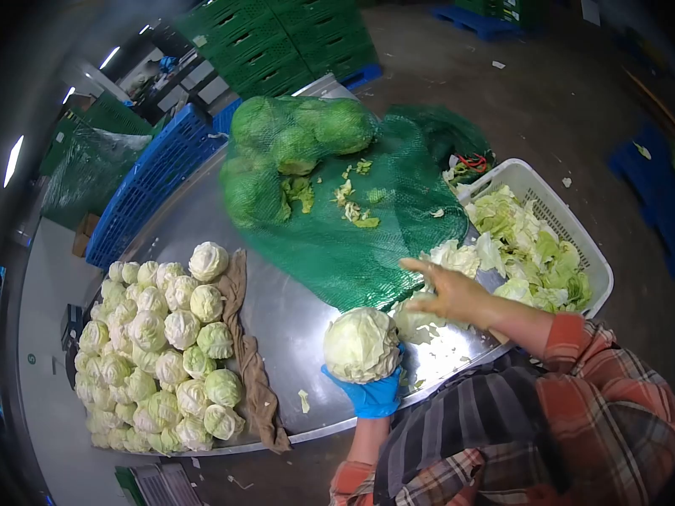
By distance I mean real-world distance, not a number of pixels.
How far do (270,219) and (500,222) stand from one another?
28.06 inches

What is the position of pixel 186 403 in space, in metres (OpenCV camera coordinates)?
(-0.415, 0.409, 0.531)

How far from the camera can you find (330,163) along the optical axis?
0.750 meters

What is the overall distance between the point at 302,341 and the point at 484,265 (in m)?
0.451

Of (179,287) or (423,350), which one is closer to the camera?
(423,350)

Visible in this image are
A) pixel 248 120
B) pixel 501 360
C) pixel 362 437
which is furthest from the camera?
pixel 248 120

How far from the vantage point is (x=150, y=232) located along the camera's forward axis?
3.941ft

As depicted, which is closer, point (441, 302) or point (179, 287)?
point (441, 302)

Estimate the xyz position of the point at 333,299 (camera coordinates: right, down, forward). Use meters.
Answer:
(-0.009, 0.099, 0.547)

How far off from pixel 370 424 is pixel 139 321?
2.077 feet

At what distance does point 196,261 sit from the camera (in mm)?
686

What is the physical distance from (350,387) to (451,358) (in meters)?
0.232

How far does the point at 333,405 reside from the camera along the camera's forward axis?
51.9cm

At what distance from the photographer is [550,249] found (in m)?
0.668

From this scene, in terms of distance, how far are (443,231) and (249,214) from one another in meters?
0.483

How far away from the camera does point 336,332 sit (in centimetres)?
35.0

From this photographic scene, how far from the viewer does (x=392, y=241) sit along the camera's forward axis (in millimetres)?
578

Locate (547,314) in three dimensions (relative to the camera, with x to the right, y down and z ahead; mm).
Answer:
(289, 84, 263)

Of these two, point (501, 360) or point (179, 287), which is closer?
point (501, 360)

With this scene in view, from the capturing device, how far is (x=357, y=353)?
1.055ft

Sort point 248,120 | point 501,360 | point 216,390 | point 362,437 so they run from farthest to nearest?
point 248,120
point 216,390
point 501,360
point 362,437

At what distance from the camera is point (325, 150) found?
643 mm

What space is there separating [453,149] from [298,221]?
879mm
